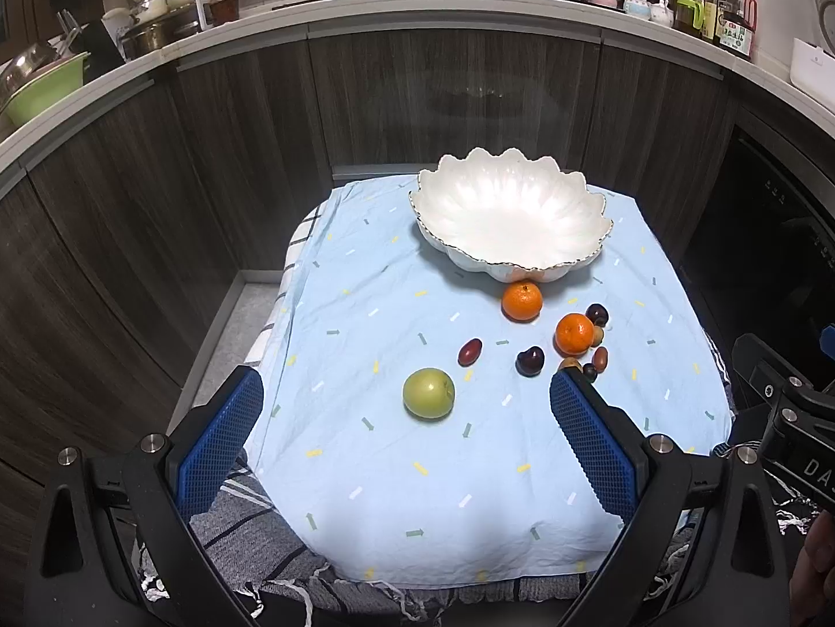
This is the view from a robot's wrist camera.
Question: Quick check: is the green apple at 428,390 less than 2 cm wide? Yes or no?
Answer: no

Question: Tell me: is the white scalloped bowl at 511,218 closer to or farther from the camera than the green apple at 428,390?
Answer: farther

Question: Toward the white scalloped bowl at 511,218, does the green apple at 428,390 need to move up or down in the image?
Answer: up

